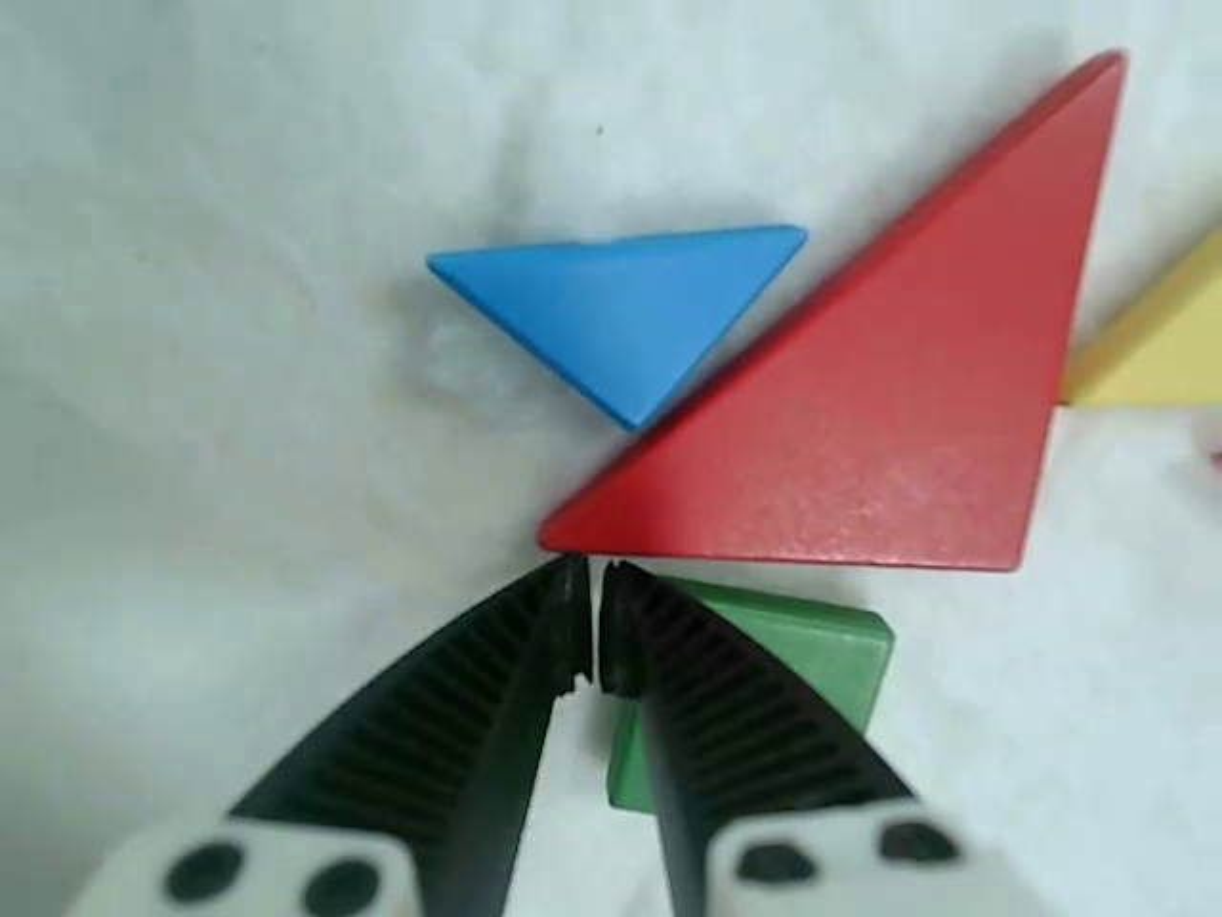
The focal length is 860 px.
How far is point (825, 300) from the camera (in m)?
0.116
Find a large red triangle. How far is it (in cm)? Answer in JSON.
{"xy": [879, 423], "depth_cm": 11.9}
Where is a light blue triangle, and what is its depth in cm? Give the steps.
Pixel: (621, 308)
Endpoints: (616, 239), (632, 429)
Span in the image = sqrt((632 - 616)^2 + (429 - 239)^2) = 191 px
Physical span: about 2.5 cm
Depth = focal length * physical span / span in the image = 860 * 2.5 / 191 = 11.3 cm
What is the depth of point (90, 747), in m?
0.129
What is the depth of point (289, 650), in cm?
12.8
